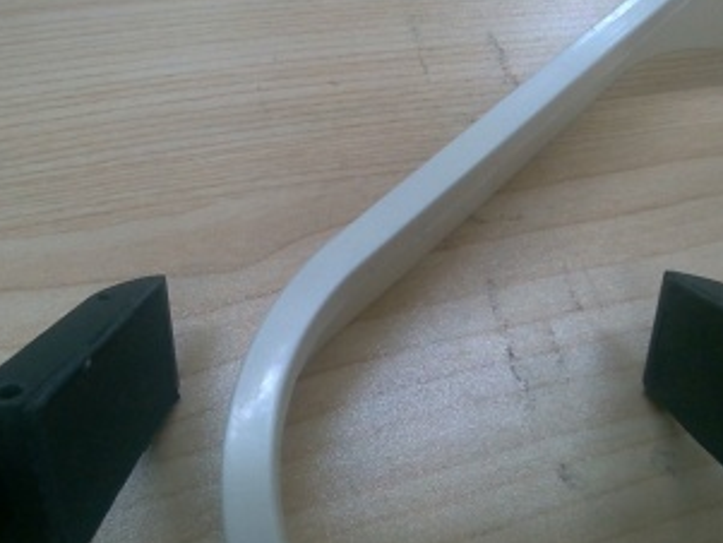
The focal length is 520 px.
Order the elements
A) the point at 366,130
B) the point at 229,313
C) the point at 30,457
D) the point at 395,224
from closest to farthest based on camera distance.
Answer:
the point at 30,457, the point at 395,224, the point at 229,313, the point at 366,130

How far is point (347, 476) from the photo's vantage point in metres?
0.092

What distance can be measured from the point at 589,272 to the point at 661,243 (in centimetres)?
1.9

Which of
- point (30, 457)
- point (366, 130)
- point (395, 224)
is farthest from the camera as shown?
point (366, 130)

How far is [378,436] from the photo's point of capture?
95 mm

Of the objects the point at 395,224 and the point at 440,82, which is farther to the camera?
the point at 440,82

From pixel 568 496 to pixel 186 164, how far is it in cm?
10.5

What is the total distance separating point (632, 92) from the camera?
0.134 meters

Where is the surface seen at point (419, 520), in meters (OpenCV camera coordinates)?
(0.010, 0.042, 0.089)

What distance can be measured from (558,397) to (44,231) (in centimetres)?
11.3

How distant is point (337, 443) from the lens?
95mm

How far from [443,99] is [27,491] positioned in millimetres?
116

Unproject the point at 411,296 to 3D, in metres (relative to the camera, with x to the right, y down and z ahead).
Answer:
(0.010, 0.005, 0.107)

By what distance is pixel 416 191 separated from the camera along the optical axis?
3.37 inches

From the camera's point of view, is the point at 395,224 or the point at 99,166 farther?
the point at 99,166

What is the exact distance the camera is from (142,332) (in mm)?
75

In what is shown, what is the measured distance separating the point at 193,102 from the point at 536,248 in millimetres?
90

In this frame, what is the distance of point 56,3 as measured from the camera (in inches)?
5.77

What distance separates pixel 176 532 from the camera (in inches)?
3.46

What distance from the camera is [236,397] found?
0.069 m

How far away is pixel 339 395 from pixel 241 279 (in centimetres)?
3.2

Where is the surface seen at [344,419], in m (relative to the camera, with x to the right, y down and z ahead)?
(-0.003, 0.027, 0.096)

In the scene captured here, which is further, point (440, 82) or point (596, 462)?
point (440, 82)
